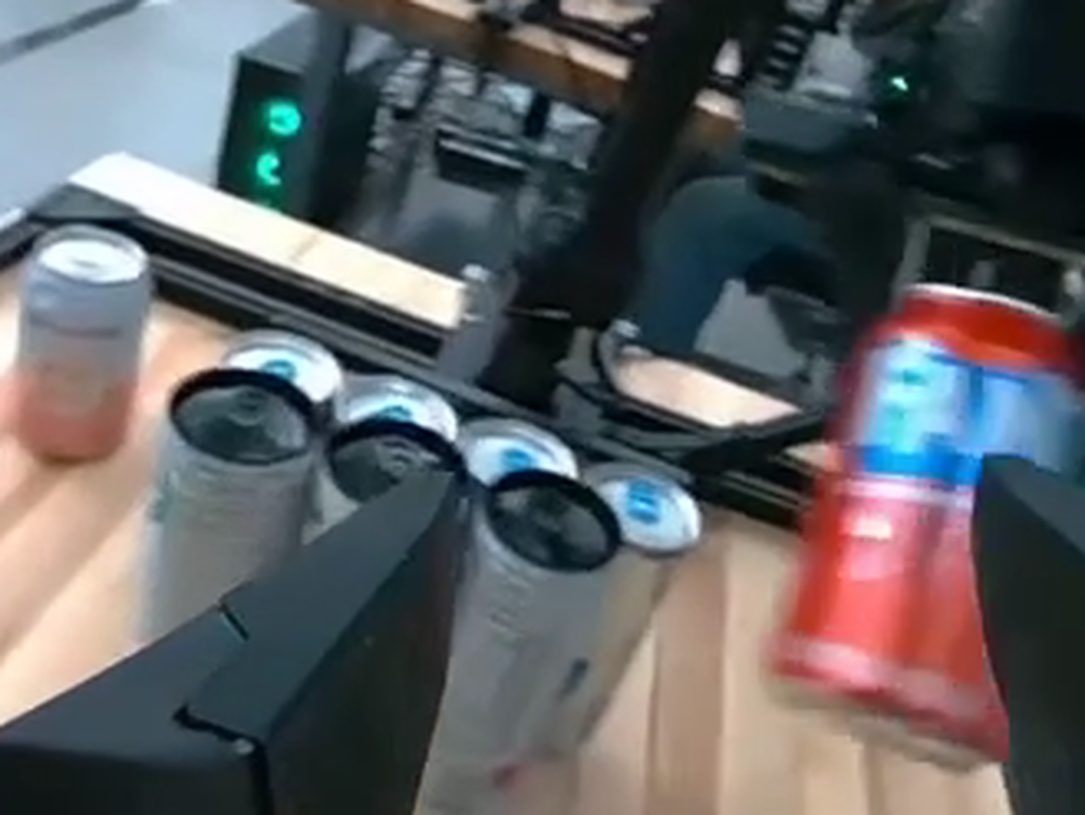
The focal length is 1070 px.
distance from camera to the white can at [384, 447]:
39.6 cm.
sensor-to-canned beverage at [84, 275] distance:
55.8 cm.
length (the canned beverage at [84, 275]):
13.4 cm.
